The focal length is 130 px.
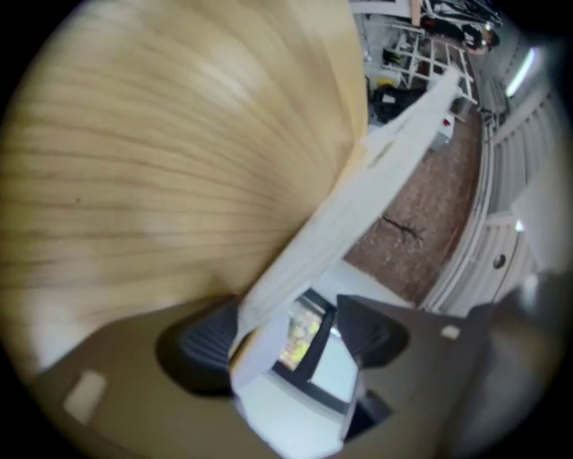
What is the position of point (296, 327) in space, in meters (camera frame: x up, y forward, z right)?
(-0.944, 1.137, 0.085)

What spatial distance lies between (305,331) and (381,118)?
282.7 cm

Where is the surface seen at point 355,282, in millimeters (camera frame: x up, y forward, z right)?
(-665, 1529, 851)

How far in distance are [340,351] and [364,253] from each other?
1676 millimetres

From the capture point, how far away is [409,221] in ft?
6.047

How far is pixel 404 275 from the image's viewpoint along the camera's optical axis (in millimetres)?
1853

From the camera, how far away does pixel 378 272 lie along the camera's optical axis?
2068 millimetres

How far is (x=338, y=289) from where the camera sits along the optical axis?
129.7 centimetres

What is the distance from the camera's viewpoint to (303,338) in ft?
3.279

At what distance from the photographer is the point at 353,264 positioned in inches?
89.51

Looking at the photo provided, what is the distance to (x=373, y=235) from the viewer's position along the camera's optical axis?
2129mm

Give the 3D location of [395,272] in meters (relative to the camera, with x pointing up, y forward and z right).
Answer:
(-0.749, 1.928, 1.863)

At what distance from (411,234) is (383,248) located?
0.527 m

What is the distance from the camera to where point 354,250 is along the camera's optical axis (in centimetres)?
227.8

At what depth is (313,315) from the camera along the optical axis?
1.371 metres
